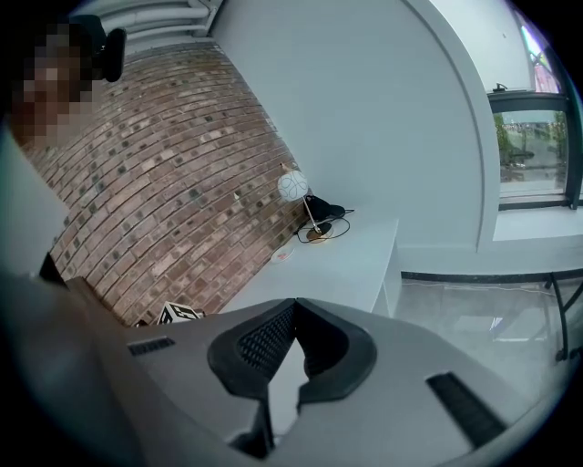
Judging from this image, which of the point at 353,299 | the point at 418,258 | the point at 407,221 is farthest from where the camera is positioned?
the point at 418,258

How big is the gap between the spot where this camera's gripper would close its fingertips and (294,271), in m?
0.495

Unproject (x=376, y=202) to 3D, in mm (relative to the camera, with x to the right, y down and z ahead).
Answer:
(499, -177, 774)

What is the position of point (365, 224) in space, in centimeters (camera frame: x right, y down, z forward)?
(32.5, -2.7, 60.2)

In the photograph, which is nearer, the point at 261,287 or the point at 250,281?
the point at 261,287

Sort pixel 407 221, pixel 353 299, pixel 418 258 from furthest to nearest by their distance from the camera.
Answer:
pixel 418 258
pixel 407 221
pixel 353 299

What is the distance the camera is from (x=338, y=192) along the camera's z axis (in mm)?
908

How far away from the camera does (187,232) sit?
1.732 ft

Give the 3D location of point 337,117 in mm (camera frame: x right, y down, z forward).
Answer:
(227, -618, 612)

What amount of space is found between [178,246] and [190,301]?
25.9 centimetres

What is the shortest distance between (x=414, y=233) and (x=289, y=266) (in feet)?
2.605

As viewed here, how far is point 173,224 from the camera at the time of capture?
0.490 meters

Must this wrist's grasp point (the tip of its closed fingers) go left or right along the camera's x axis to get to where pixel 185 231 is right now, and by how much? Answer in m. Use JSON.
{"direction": "left", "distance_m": 0.487}

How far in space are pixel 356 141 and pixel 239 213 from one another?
74.4 centimetres

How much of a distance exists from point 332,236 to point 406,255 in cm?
65.5

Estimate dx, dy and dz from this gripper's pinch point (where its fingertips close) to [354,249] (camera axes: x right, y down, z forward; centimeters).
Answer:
(23.5, 2.0, 40.2)

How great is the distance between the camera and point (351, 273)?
42.3cm

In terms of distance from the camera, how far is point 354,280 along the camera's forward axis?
0.392 metres

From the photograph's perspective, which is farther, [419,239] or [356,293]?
[419,239]

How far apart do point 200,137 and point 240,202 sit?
1.376 ft

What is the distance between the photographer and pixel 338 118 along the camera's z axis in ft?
2.016

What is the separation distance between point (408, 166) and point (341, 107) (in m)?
0.467

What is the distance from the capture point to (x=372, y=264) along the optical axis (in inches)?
16.00

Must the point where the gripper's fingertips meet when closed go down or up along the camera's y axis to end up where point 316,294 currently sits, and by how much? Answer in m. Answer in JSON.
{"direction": "down", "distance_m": 0.153}

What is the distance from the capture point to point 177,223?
500mm

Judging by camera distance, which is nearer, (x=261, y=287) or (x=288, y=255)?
(x=261, y=287)

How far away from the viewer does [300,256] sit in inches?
26.12
